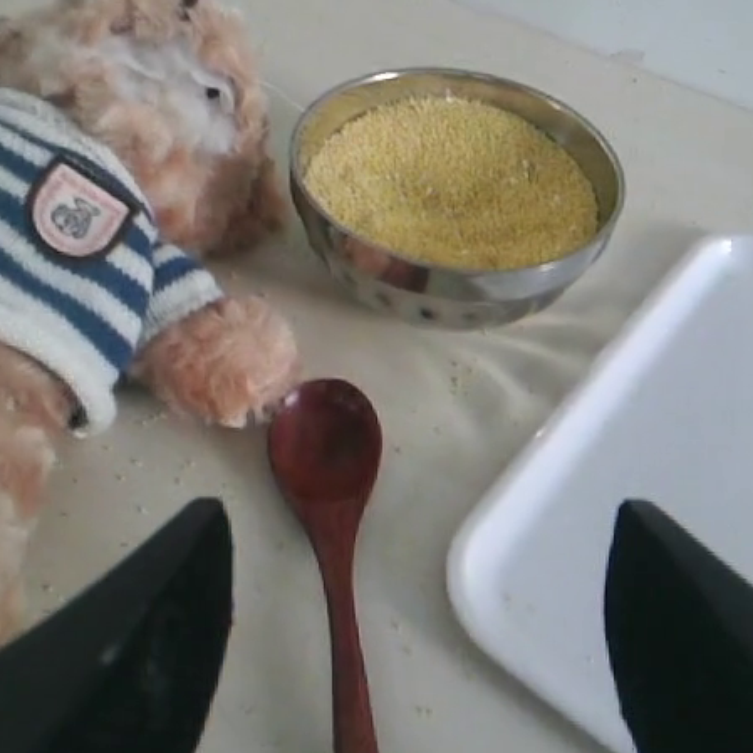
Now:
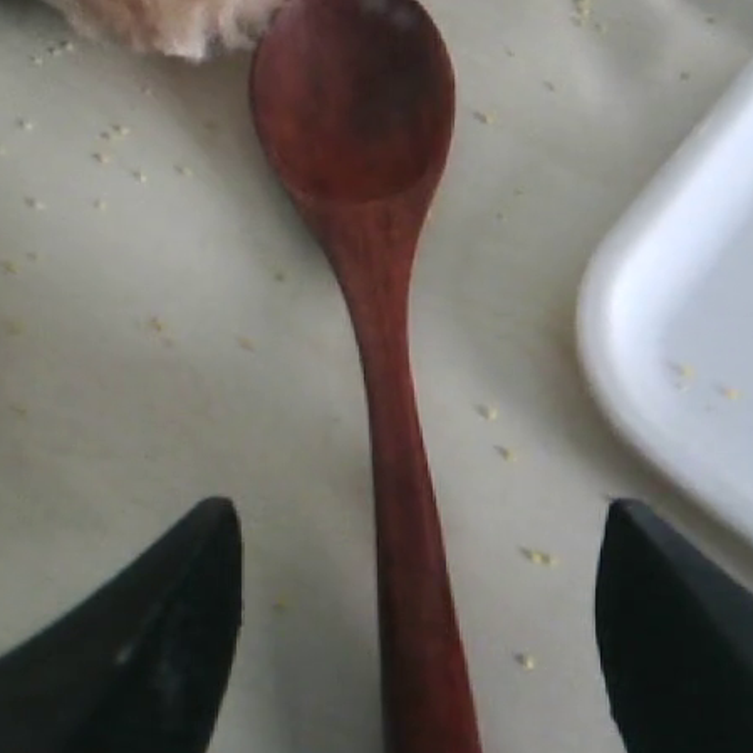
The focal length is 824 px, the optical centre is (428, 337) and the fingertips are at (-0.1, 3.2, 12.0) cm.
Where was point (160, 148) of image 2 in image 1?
[213, 476]
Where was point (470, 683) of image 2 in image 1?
out of view
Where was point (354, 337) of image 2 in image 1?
[322, 582]
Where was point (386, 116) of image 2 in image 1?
[343, 455]
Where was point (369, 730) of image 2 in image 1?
out of view
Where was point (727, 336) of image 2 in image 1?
[535, 577]
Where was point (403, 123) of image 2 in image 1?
[352, 459]
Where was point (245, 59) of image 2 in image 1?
[266, 427]
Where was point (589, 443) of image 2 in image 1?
[454, 644]
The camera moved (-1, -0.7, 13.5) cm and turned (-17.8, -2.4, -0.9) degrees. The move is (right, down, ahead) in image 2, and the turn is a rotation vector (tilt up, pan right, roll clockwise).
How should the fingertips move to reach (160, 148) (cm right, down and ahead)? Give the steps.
Same point in image 1: (213, 476)
Lens distortion: small
With the camera's turn undone = (213, 476) rotated by (17.8, 2.4, 0.9) degrees = (250, 215)
Parallax in x = 250 - 160 = 90 px
Pixels from centre = 250 - 428 = -178 px
Depth = (focal length × move right - pixels from centre × move ahead) / parallax = (824 × (-1) - (-178) × 13.5) / 90 = (-824 - (-2403)) / 90 = 1579 / 90 = 17.5 cm
Right of the camera = (x - centre x) × depth / focal length = (160 - 428) × 17.5 / 824 = -5.7 cm
Down from the camera = (y - centre y) × depth / focal length = (148 - 337) × 17.5 / 824 = -4.0 cm
Offset = (right, down, depth) - fingertips = (-5.7, -4.0, 17.5) - (-0.1, 3.2, 12.0) = (-5.6, -7.2, 5.5) cm
Between the fingers? no
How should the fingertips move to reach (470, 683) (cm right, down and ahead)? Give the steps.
Same point in image 1: out of view, so can't triangulate
Estimated depth ≈ 13.6 cm
Right of the camera = (x - centre x) × depth / focal length = (470 - 428) × 13.6 / 824 = 0.7 cm
Down from the camera = (y - centre y) × depth / focal length = (683 - 337) × 13.6 / 824 = 5.7 cm
Offset = (right, down, depth) - fingertips = (0.7, 5.7, 13.6) - (-0.1, 3.2, 12.0) = (0.8, 2.5, 1.6) cm
Between the fingers? no
